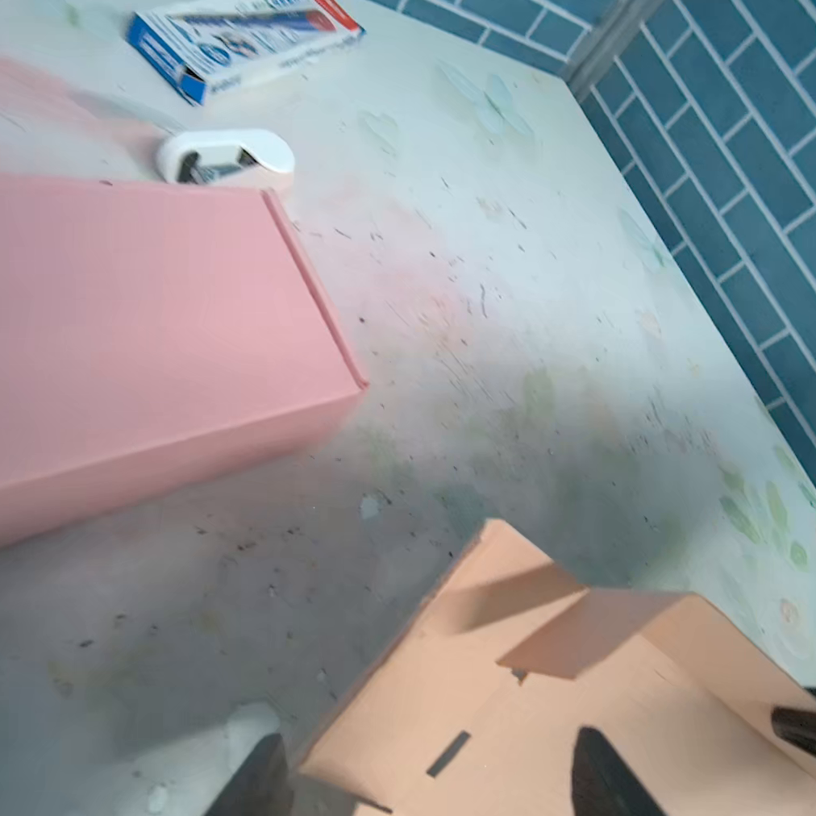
1. If something struck the finished pink box at pixel 89,344 on its left as seen in the photo, would the finished pink box at pixel 89,344 move toward the edge or the middle of the frame?
the middle
2. Viewed in portrait after an anticlockwise quarter-turn, does the finished pink box at pixel 89,344 lie toward the bottom or top?
bottom
